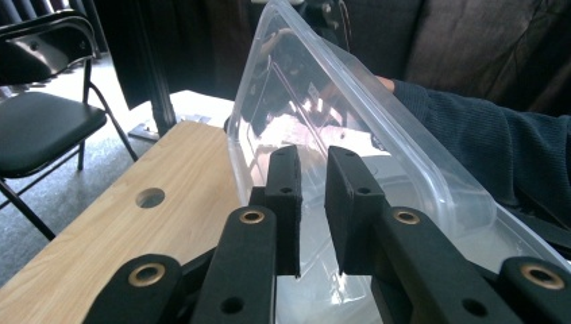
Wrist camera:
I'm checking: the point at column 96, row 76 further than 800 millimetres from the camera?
yes
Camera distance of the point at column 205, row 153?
625 millimetres
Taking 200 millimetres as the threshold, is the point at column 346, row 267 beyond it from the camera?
no
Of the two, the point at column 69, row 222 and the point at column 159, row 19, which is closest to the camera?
the point at column 69, row 222
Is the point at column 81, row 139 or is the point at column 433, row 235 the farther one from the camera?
the point at column 81, row 139
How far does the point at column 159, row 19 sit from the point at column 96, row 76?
1064 millimetres
